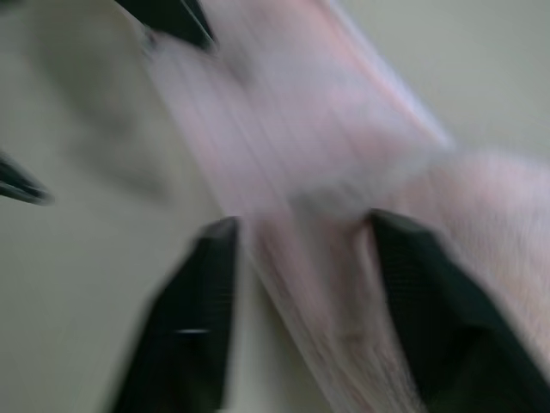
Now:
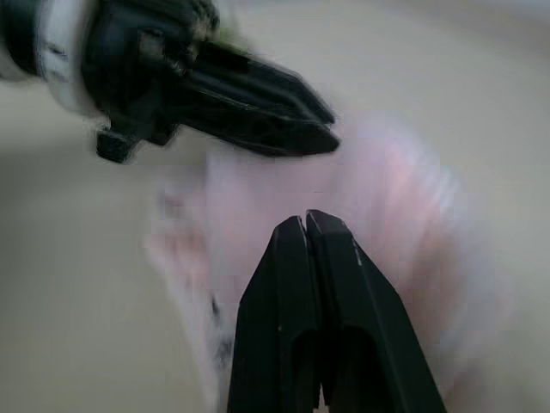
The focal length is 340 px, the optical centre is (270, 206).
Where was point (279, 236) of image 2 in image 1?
on the gripper
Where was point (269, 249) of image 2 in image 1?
on the gripper
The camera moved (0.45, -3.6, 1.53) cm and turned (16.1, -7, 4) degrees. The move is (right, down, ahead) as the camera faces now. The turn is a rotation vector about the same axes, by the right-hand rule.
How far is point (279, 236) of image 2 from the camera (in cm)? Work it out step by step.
Same point in image 1: it moves with the camera, so can't triangulate
Depth ~ 7.8 cm
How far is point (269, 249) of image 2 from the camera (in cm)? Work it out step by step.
Same point in image 1: it moves with the camera, so can't triangulate
Depth ~ 7.7 cm
